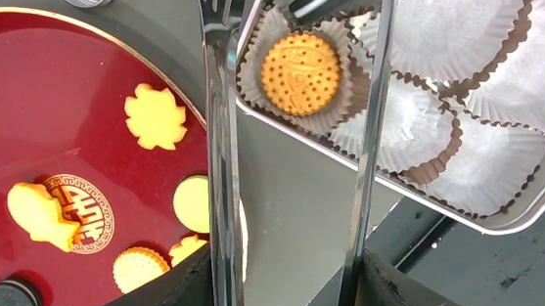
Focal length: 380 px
Imagine looking back at the camera from the far side of the scene. Would the orange flower cookie @ <156, 120> be on your left or right compared to the round orange cookie @ <301, 64>?
Right
After exchanging the two side halves of this picture, would the right half contain the part of the red plate @ <49, 79>?
Yes
Suppose a tracker confused the two and placed the orange flower cookie @ <156, 120> at the round orange cookie @ <301, 64>'s location. In the image, is its error toward the left or right?
Right
